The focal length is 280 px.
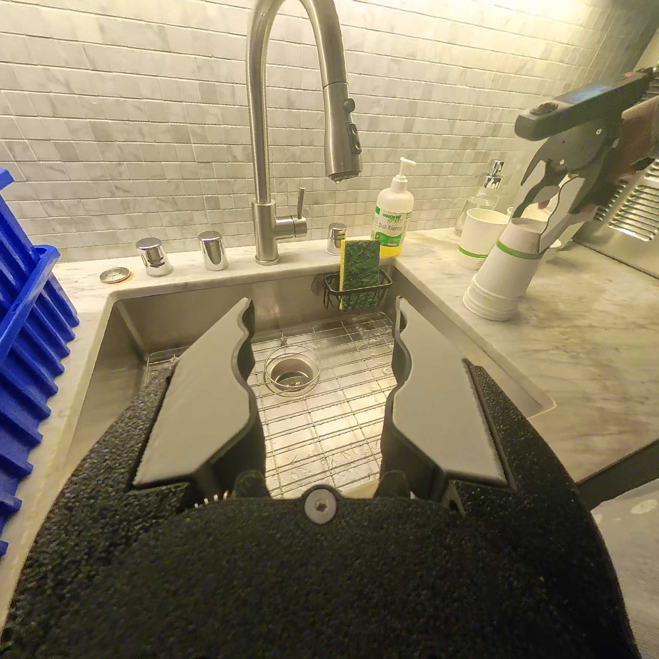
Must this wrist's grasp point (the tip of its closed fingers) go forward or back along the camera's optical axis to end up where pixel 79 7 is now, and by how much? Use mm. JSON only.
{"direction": "forward", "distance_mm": 200}

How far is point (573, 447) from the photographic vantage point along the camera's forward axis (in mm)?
321

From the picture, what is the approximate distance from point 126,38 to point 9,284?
370 mm

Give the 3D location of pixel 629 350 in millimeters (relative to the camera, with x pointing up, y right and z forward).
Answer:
(-35, 500, 461)

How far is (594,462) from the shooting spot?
310 millimetres

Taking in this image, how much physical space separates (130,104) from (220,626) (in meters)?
0.617

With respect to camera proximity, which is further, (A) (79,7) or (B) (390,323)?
(B) (390,323)

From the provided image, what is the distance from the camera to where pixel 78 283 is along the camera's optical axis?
1.580 ft

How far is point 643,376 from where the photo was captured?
0.418 metres

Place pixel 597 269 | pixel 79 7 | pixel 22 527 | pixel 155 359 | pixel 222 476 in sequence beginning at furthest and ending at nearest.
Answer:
pixel 597 269 > pixel 155 359 > pixel 79 7 > pixel 22 527 > pixel 222 476

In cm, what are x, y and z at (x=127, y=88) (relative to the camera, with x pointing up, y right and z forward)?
(35.9, -30.1, 41.2)

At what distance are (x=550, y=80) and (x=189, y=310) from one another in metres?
0.955

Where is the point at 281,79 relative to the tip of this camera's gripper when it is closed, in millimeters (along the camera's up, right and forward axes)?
(409, -81, 315)

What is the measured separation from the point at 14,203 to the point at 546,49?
1057mm

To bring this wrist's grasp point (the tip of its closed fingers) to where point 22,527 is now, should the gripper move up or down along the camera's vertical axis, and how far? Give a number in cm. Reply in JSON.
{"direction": "down", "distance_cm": 17.8}

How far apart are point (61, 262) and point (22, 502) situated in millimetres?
461

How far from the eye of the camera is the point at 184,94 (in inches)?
17.24

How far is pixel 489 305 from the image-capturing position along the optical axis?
1.586ft

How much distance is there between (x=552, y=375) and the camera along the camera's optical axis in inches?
15.97

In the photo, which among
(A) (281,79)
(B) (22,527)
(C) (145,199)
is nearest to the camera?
(B) (22,527)

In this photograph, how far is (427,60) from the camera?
20.65 inches

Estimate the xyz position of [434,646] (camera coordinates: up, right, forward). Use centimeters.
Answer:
(-4.3, 1.4, 3.8)

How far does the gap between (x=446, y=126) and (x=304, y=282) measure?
47.2 cm

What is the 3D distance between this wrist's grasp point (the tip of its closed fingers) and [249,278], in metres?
0.437

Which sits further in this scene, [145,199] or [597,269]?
[597,269]

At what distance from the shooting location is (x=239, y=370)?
9.0 centimetres
